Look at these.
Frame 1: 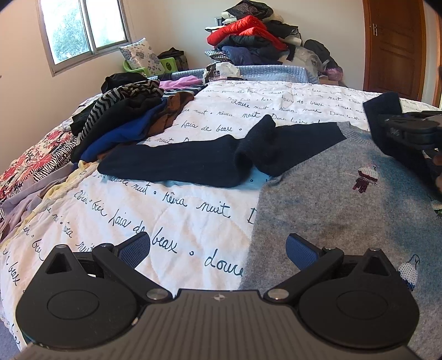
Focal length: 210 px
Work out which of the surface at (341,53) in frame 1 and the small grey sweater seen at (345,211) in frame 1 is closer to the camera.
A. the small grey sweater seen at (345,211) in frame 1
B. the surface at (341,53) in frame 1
A
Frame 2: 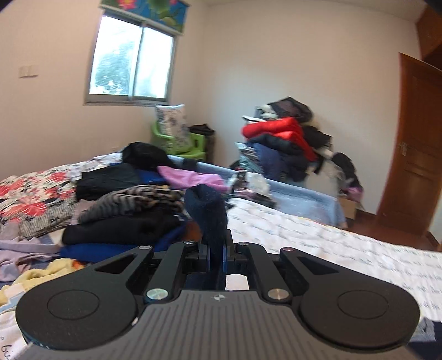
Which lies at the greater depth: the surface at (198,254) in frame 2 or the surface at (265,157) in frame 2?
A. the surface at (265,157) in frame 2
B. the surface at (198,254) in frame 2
A
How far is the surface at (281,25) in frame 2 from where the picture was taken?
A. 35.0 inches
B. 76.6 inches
B
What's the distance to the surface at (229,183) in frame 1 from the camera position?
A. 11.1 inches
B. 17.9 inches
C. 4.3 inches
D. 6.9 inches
A
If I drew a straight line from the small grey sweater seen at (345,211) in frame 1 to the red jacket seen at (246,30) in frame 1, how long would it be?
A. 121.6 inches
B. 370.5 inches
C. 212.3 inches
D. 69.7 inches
D
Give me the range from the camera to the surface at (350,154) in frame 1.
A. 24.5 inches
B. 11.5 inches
B
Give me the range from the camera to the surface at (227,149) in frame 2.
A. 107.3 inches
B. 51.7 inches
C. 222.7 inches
A
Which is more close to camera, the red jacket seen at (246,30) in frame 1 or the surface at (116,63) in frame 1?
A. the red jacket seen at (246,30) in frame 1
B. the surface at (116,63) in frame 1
A
